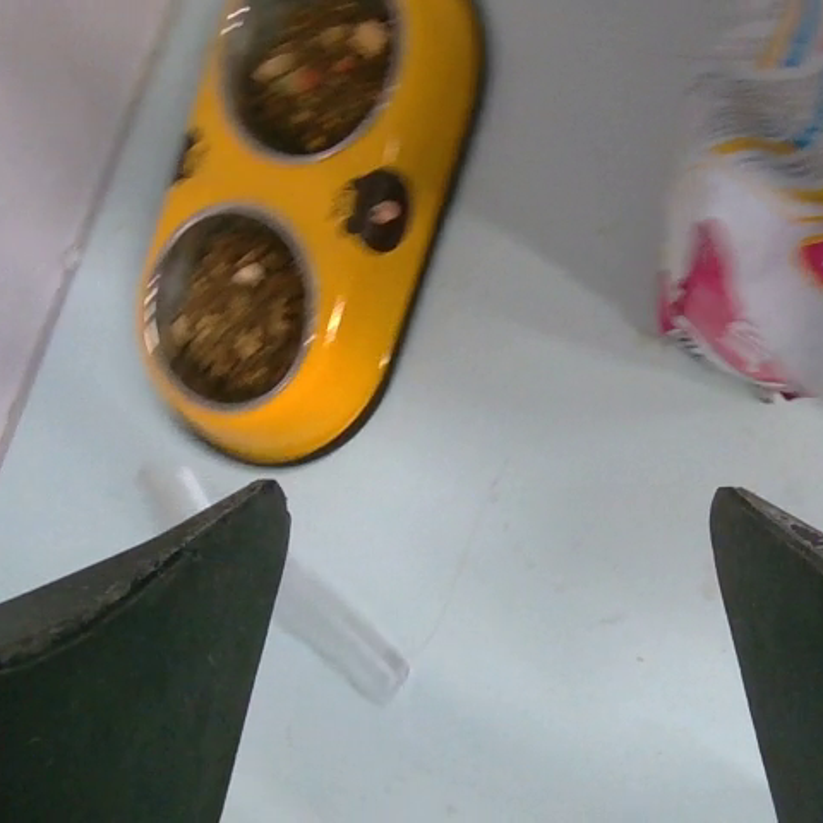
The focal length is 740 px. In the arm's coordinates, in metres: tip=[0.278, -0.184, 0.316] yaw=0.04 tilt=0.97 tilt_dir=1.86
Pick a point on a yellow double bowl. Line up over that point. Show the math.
Yellow double bowl: at (395, 162)
Where the gripper would land: (673, 466)
Offset right in the picture ≈ -0.162 m
Offset up in the picture ≈ 0.189 m
Picture right, in the arm's axes = (cos(yaw), sin(yaw)) = (cos(0.04), sin(0.04)) = (0.999, 0.040)
Picture up, in the arm's axes = (-sin(yaw), cos(yaw)) = (-0.040, 0.999)
Move = offset right · picture right + offset up · picture up = -0.162 · (0.999, 0.040) + 0.189 · (-0.040, 0.999) = (-0.169, 0.182) m
Target = tip + move = (0.278, -0.184) + (-0.169, 0.182) = (0.109, -0.002) m
Length of the move = √((-0.169)² + 0.182²) = 0.248 m
Lined up before the move (within 0.02 m)? 0.248 ≥ 0.02, so no
